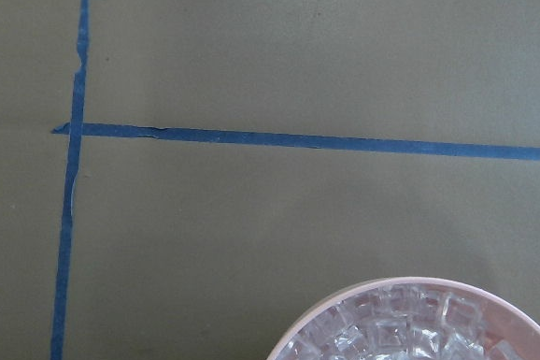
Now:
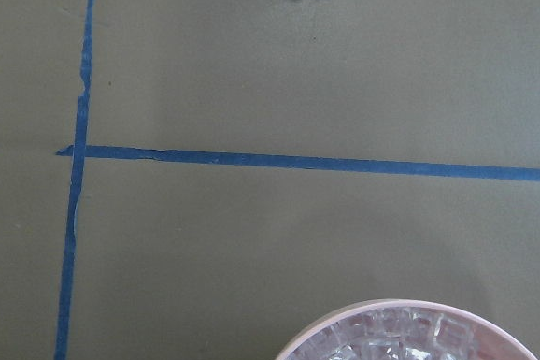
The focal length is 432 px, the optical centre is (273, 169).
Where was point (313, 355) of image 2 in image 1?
[318, 336]
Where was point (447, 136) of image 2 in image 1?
[454, 114]
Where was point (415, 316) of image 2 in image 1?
[422, 296]
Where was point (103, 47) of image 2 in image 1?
[100, 21]
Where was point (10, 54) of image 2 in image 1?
[4, 29]
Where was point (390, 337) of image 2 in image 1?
[397, 316]
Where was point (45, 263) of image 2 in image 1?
[41, 244]
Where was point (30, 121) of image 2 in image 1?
[24, 97]
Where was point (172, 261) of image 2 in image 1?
[172, 242]
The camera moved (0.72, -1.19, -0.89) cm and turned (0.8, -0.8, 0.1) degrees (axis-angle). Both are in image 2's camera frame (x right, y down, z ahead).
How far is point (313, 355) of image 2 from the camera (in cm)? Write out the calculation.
Same point in image 1: (318, 336)
Lens distortion: small
Corrected for the turn = (318, 336) rotated by (-0.8, 0.8, -0.1) degrees = (325, 343)
Shift in x = 325 − 313 = 12 px
Pixels from centre = 325 − 273 = 52 px
Depth = (focal length × move right − pixels from centre × move ahead) ÷ shift = (432 × 0.72 − 52 × (-0.89)) ÷ 12 = (311.04 − (-46.28)) ÷ 12 = 357.32 ÷ 12 = 29.8 cm
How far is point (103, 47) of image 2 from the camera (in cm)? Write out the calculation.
Same point in image 1: (100, 21)
Lens distortion: small
Corrected for the turn = (100, 21) rotated by (-0.8, 0.8, -0.1) degrees = (107, 29)
Shift in y = 29 − 47 = -18 px
Pixels from centre = 29 − 169 = -140 px
Depth = (focal length × move down − pixels from centre × move ahead) ÷ shift = (432 × (-1.19) − (-140) × (-0.89)) ÷ (-18) = (-514.08 − 124.6) ÷ (-18) = -638.68 ÷ (-18) = 35.5 cm
